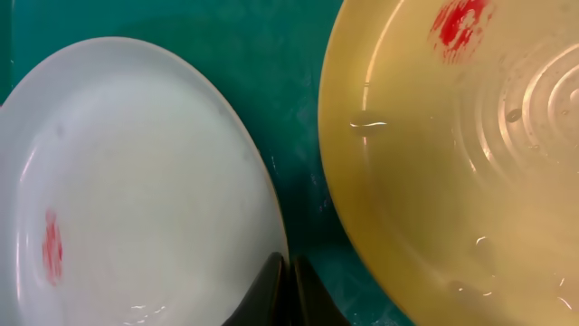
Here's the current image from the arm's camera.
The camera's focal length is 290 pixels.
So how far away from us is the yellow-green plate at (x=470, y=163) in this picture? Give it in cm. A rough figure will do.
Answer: 11 centimetres.
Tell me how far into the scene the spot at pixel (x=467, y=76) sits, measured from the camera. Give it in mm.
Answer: Approximately 111 millimetres.
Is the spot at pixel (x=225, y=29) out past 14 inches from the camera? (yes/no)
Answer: no
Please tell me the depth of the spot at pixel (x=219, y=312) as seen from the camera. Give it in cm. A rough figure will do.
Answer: That's 11 centimetres.
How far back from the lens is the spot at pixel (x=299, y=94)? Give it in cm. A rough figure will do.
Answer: The camera is 13 centimetres from the spot at pixel (x=299, y=94).
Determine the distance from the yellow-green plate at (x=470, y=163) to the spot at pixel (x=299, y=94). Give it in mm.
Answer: About 74 millimetres.
